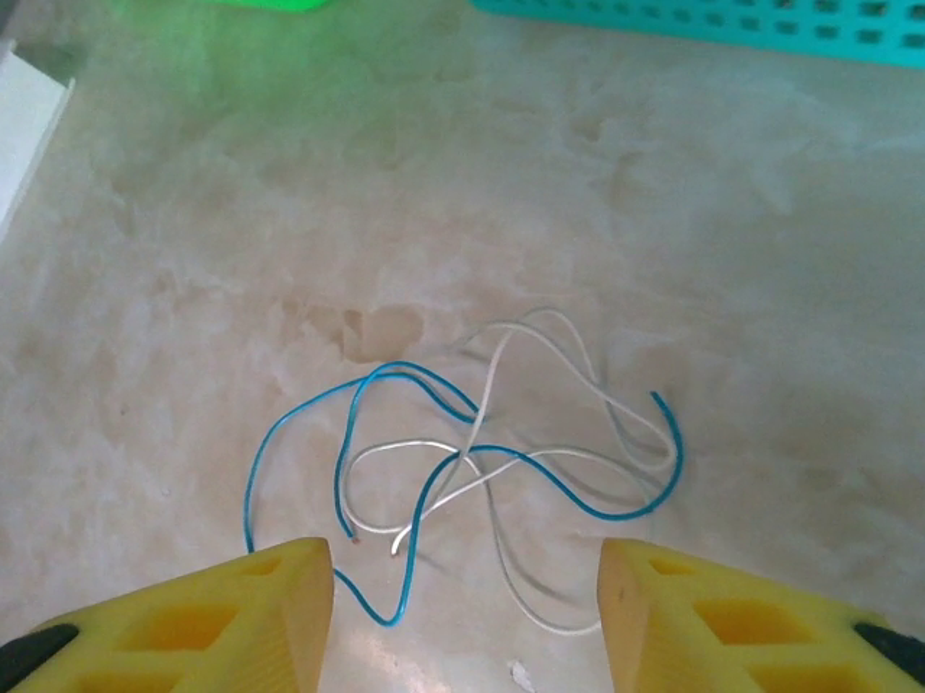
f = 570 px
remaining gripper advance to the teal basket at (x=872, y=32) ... 10 centimeters.
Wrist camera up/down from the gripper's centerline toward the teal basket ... Up.
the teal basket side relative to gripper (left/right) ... Right.
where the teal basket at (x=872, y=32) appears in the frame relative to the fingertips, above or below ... Above.
